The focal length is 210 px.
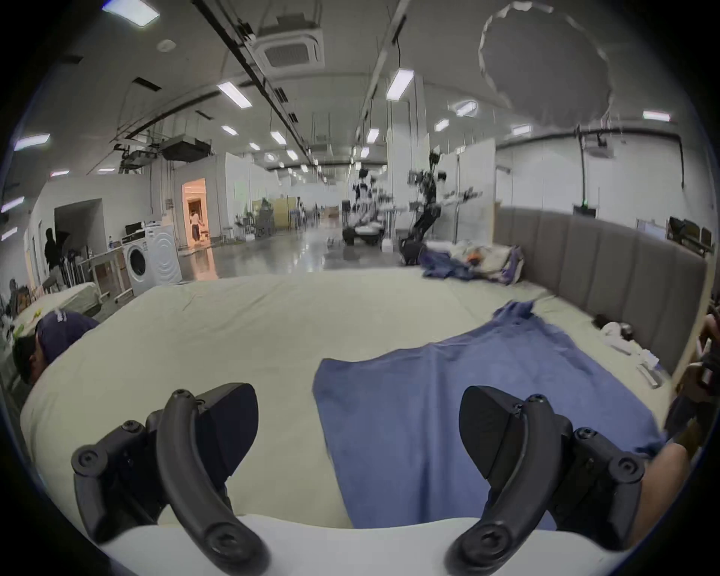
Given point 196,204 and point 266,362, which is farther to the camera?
point 196,204

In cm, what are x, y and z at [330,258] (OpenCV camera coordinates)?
(-46.7, -49.4, 335.9)

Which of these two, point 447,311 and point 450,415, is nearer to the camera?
point 450,415

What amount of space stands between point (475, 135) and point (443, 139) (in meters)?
1.342

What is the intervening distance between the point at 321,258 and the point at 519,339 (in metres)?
3.212

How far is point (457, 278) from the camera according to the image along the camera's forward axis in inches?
33.27

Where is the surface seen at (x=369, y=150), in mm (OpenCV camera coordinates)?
(326, -4794, 6397)

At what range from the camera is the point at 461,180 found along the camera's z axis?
2.856m

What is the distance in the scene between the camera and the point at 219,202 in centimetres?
535.3

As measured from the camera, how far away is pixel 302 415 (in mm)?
270

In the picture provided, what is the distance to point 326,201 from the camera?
21.680ft

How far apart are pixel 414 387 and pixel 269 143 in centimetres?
831.0

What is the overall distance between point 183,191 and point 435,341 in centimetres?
806.4

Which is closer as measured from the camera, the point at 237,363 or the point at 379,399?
the point at 379,399

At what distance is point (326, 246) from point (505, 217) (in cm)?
374.3

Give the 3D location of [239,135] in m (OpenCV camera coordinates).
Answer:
(-4.016, -5.114, 5.130)

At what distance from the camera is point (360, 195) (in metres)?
3.807

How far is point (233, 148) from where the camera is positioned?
5380 mm

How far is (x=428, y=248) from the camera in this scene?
1.023 meters

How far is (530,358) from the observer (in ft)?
1.108

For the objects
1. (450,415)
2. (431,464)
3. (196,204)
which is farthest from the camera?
(196,204)

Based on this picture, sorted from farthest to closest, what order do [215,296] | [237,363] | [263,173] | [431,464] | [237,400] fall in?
1. [263,173]
2. [215,296]
3. [237,363]
4. [431,464]
5. [237,400]

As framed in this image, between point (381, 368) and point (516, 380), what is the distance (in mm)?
254
